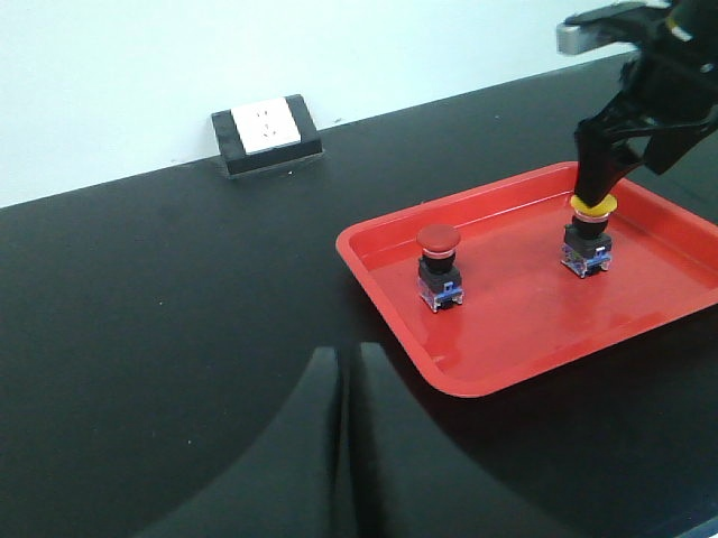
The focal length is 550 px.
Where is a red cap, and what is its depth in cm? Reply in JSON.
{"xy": [438, 240], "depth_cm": 48.0}
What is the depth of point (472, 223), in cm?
63.1
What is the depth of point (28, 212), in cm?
79.7
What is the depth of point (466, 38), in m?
0.94
